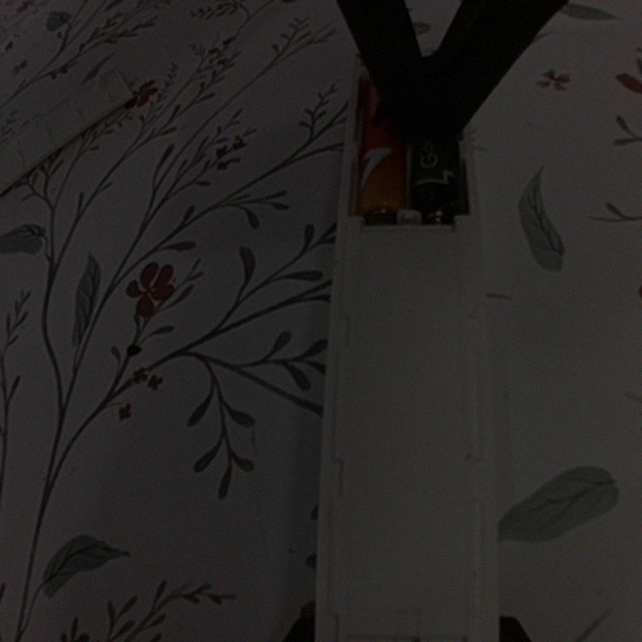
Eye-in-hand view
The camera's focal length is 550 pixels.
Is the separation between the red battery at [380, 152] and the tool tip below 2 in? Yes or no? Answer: no
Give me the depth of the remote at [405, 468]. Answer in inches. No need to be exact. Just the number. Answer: 3
